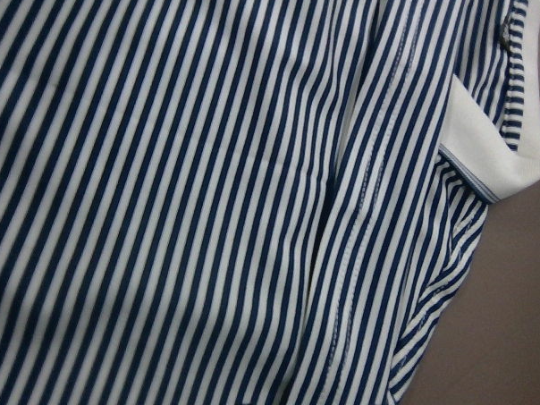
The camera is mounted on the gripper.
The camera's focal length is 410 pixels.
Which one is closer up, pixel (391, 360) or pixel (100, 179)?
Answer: Pixel (100, 179).
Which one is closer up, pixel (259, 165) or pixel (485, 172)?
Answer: Pixel (259, 165).
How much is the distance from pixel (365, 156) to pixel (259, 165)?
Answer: ~5.5 cm.
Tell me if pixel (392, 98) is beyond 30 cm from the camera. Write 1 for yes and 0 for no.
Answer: 0
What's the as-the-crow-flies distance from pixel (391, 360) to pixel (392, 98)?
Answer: ~12.7 cm.
